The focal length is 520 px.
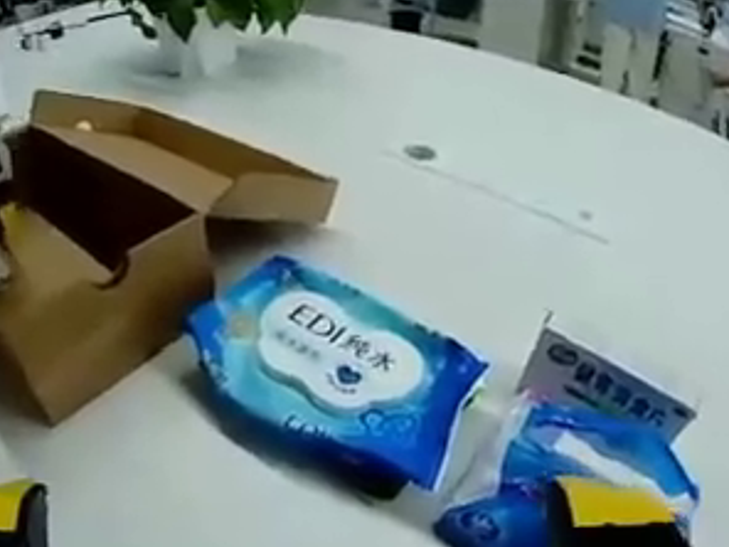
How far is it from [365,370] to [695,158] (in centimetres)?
73.9

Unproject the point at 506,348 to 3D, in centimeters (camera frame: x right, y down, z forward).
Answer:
(10.8, 5.6, 38.0)

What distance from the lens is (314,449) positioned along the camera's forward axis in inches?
10.78

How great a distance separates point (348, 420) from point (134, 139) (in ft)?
1.455

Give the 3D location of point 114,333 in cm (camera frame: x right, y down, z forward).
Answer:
(-15.7, 3.9, 30.1)

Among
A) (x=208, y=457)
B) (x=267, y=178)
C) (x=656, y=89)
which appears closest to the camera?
(x=208, y=457)

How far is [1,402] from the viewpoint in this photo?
0.952 feet

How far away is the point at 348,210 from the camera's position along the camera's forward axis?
50.8cm

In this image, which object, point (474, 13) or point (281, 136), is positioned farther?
point (474, 13)

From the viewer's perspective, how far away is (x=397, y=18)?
3877mm

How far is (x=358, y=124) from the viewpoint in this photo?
2.231 feet

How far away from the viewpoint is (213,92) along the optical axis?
75.7cm

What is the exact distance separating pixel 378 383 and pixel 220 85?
658 mm

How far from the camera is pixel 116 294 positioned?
11.44 inches

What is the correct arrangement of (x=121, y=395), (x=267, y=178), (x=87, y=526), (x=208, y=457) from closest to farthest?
1. (x=87, y=526)
2. (x=208, y=457)
3. (x=121, y=395)
4. (x=267, y=178)

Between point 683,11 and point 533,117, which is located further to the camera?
point 683,11

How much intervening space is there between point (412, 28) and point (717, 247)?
12.637ft

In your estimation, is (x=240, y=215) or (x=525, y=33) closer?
(x=240, y=215)

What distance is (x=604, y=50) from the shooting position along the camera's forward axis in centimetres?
241.0

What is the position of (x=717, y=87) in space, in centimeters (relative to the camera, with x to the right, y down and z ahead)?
(192.5, -95.3, 217.3)

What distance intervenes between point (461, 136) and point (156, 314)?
1.601 feet

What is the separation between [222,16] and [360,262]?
1.664 feet

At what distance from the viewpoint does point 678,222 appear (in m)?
0.554
